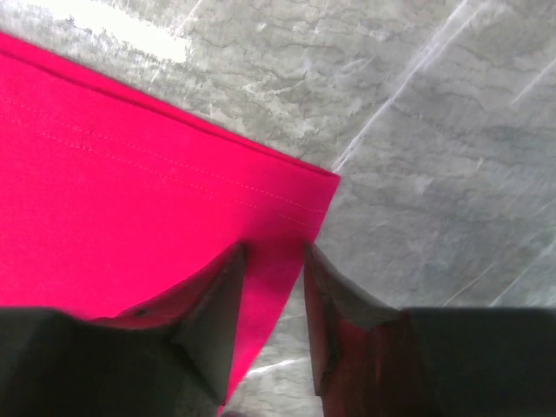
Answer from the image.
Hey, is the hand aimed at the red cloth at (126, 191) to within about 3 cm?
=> nope
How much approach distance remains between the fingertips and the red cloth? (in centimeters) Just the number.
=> 1.1
